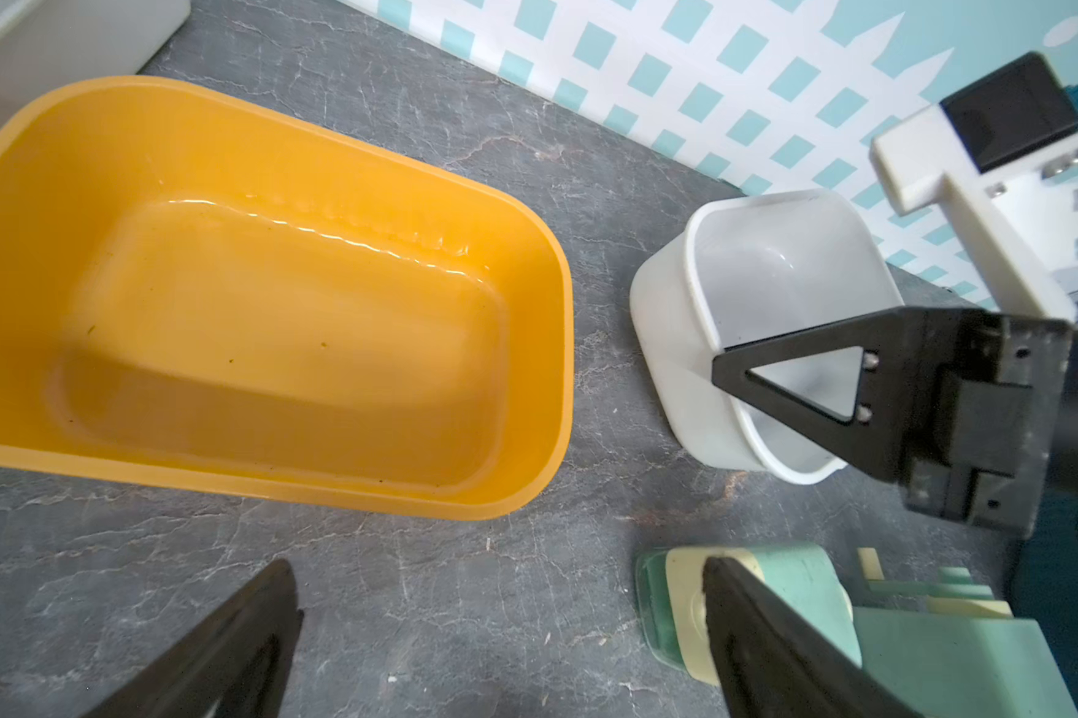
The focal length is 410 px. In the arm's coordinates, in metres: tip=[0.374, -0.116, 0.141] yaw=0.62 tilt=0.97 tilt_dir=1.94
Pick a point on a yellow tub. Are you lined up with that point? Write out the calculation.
Yellow tub: at (210, 298)
Spot straight below the gripper: (407, 577)
Offset right in the picture ~ -0.117 m
Offset up in the picture ~ 0.124 m
Picture right, in the arm's axes = (cos(yaw), sin(yaw)) = (cos(0.62), sin(0.62)) = (0.814, 0.581)
Picture up, in the arm's axes = (-sin(yaw), cos(yaw)) = (-0.581, 0.814)
Move = offset right * picture right + offset up * picture up = -0.117 * (0.814, 0.581) + 0.124 * (-0.581, 0.814) = (-0.167, 0.033) m
Target = tip + move = (0.374, -0.116) + (-0.167, 0.033) = (0.207, -0.083) m
Distance to move = sqrt((-0.167)**2 + 0.033**2) = 0.170 m
Lined up (within 0.02 m)? 0.170 >= 0.02, so no
